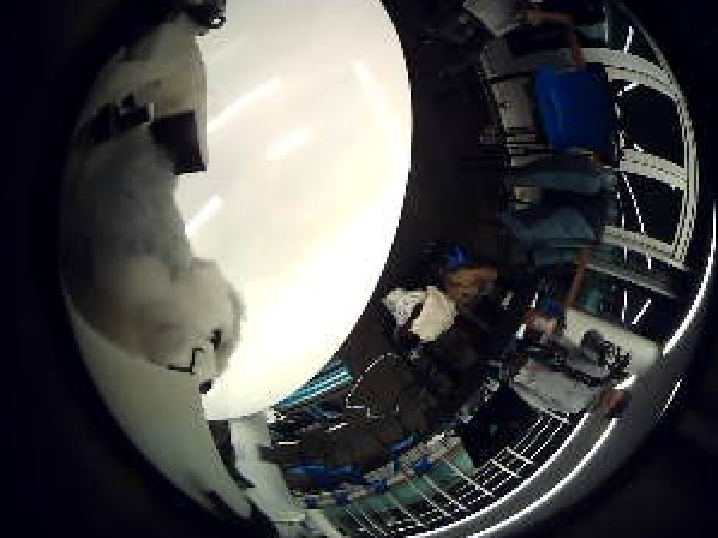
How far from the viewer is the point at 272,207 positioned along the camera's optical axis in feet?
0.62

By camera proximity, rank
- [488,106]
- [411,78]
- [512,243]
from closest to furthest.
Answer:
1. [411,78]
2. [488,106]
3. [512,243]

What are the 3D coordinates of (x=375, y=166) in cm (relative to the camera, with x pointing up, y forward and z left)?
(13.3, 21.0, -2.0)

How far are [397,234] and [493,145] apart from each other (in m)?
1.33

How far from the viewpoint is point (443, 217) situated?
4.056 ft

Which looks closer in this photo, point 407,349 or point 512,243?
point 407,349

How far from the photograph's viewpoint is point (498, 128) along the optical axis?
3.101ft

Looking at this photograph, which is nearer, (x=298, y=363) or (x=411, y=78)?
(x=298, y=363)

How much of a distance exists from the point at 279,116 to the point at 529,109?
8.360 feet

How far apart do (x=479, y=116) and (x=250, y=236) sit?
1972 millimetres

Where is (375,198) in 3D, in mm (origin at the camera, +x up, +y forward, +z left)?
(95, 229, -21)

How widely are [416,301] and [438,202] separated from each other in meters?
0.73

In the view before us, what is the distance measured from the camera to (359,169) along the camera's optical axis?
0.20m

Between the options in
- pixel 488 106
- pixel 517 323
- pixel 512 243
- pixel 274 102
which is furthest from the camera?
pixel 512 243

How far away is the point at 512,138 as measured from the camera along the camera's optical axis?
1.16 m

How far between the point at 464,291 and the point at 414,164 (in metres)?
0.85

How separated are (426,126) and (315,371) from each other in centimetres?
138.5

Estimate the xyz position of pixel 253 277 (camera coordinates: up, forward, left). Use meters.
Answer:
(-0.015, 0.212, 0.132)

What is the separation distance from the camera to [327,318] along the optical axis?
27.7cm

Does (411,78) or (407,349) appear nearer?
(411,78)

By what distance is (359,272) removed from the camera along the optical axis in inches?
10.46

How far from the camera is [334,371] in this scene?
427 mm

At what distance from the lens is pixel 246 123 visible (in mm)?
137
